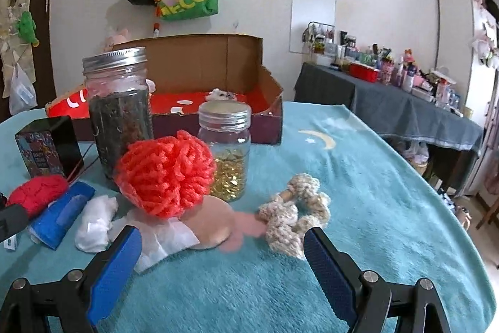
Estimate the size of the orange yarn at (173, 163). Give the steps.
True size ≈ 6.0 cm
Endpoints: (141, 208), (193, 136)
Size in the image = √((193 − 141)² + (208 − 136)²) = 89 px
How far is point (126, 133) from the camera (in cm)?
17.3
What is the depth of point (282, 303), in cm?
11.1
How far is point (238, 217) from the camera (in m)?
0.17
